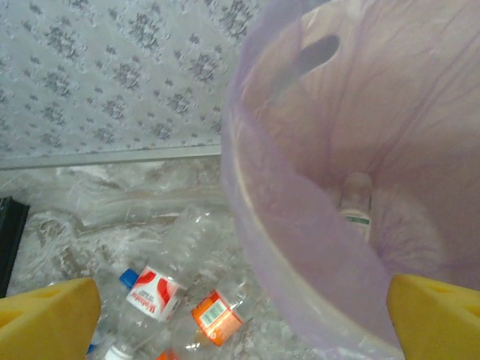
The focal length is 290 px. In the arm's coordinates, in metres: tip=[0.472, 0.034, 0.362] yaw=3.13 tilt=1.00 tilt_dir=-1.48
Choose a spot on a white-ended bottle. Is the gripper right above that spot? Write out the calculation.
White-ended bottle: pixel (355, 202)
Spot straight below the gripper: (284, 341)
Offset right in the picture ≈ 0.119 m
Offset up in the picture ≈ 0.172 m
Picture right, in the arm's axes = (cos(yaw), sin(yaw)) = (cos(3.13), sin(3.13)) = (-1.000, 0.012)
Picture up, in the arm's axes = (-sin(yaw), cos(yaw)) = (-0.012, -1.000)
Move = offset right × picture right + offset up × picture up = 0.119 × (-1.000, 0.012) + 0.172 × (-0.012, -1.000) = (-0.121, -0.171) m
New position = tip + move = (0.472, 0.034) + (-0.121, -0.171) = (0.351, -0.137) m
Distance to move = √((-0.121)² + (-0.171)²) = 0.209 m
Lined up (within 0.02 m)? 0.209 ≥ 0.02, so no
